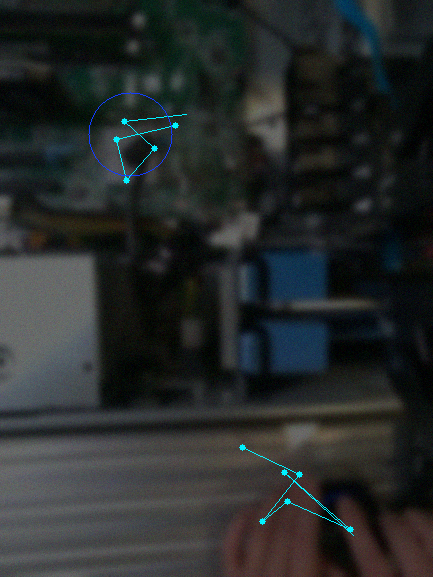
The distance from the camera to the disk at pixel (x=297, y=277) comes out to six inches.
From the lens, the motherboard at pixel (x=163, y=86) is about eleven inches away.
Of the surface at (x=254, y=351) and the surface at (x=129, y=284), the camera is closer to the surface at (x=254, y=351).
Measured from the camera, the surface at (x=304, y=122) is nine inches away.
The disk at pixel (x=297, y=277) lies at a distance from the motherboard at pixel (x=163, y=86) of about nine inches.
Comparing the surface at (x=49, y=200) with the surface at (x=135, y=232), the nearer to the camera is the surface at (x=135, y=232).
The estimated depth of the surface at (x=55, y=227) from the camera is eight inches.
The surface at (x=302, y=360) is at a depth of six inches.
